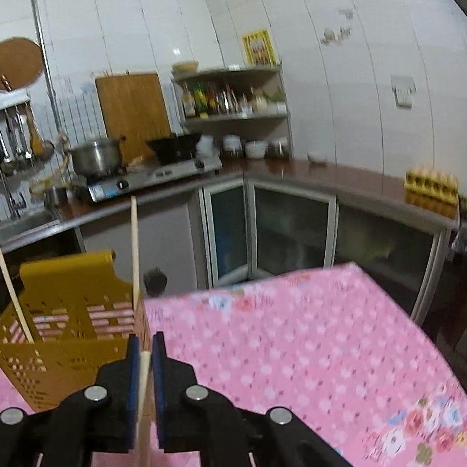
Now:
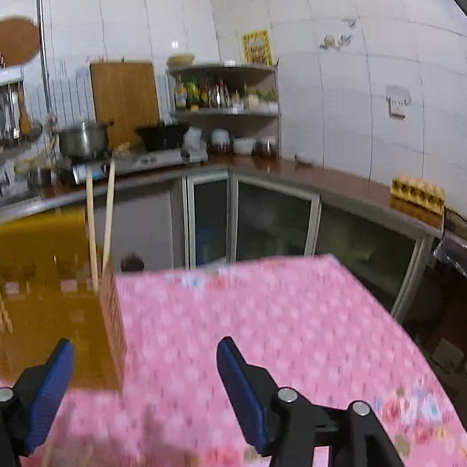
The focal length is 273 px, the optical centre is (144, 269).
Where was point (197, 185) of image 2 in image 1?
[213, 195]
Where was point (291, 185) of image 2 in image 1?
[307, 187]
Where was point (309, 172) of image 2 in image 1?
[323, 172]
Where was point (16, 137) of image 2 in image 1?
[29, 158]
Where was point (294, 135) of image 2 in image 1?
[304, 135]
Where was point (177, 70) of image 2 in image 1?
[182, 78]
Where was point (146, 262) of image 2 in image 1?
[169, 276]
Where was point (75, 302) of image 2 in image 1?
[109, 342]
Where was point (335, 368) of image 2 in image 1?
[361, 383]
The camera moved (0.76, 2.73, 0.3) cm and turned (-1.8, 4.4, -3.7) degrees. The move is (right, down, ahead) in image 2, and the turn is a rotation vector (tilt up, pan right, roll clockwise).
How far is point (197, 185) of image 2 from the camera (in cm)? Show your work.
Match in image 1: (213, 195)
Lens distortion: small
With the camera's turn undone = (213, 195) rotated by (1.8, -4.4, 3.7) degrees = (196, 191)
Parallax in y = 191 - 185 = 6 px, too small to triangulate
Depth by eye ≈ 129.0 cm
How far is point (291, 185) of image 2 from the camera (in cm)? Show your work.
Match in image 1: (307, 187)
Lens distortion: too large to triangulate
Depth by eye ≈ 102.6 cm
